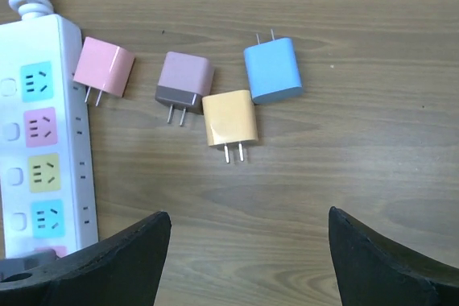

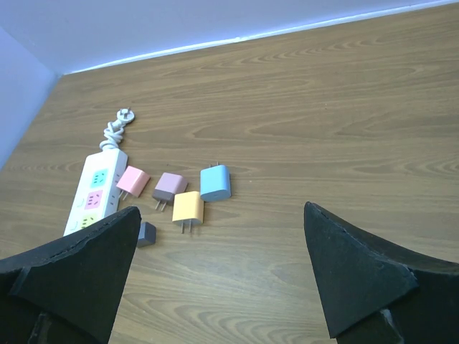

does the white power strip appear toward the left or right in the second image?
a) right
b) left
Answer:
b)
